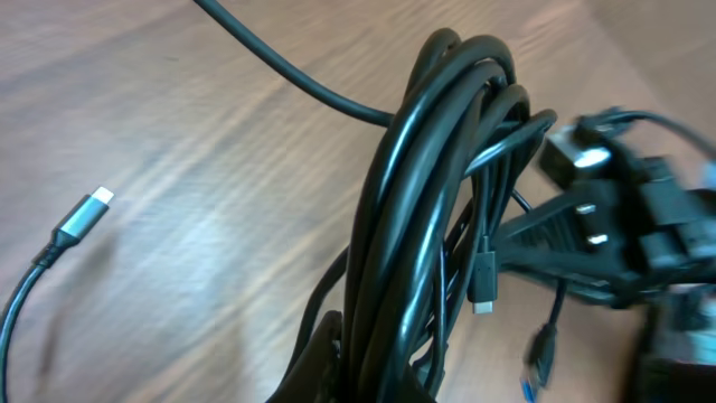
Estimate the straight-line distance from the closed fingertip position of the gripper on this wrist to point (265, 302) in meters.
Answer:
0.193

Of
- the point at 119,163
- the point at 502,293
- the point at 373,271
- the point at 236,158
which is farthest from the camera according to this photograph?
the point at 502,293

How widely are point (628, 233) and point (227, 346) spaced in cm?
26.3

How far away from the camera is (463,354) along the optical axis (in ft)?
1.084

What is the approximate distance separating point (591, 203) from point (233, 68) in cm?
29.6

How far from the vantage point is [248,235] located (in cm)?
28.0

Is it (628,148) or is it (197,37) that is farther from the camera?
(197,37)

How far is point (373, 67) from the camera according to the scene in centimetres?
39.2

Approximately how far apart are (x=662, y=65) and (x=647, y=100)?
73mm

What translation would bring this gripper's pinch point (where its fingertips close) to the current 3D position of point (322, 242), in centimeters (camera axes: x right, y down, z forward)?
(-3.0, 0.0, 20.9)

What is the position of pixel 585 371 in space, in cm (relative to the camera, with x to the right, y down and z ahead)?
(24.5, 18.3, 39.0)

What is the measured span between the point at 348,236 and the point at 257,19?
0.225 m

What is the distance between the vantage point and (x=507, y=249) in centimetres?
22.6

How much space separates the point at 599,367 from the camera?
1.312 ft

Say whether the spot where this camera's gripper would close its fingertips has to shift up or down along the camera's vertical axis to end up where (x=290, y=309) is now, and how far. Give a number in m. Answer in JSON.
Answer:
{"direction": "down", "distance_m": 0.048}

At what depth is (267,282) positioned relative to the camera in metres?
0.275

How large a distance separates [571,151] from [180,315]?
29.5 cm

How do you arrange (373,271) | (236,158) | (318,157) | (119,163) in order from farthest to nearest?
(318,157) > (236,158) > (119,163) > (373,271)

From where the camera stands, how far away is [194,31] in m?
0.314

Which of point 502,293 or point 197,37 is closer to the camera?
point 197,37

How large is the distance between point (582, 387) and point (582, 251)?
253mm

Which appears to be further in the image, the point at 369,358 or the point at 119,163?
the point at 119,163

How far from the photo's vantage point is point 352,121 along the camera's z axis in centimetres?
35.8

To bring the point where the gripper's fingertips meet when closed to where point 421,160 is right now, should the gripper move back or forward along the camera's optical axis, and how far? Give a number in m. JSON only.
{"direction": "back", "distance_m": 0.035}

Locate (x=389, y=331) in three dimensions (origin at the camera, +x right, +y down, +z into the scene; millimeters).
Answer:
(5, 22, 61)

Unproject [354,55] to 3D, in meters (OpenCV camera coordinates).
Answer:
(-0.006, -0.156, 0.385)

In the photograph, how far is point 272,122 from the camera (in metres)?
0.319
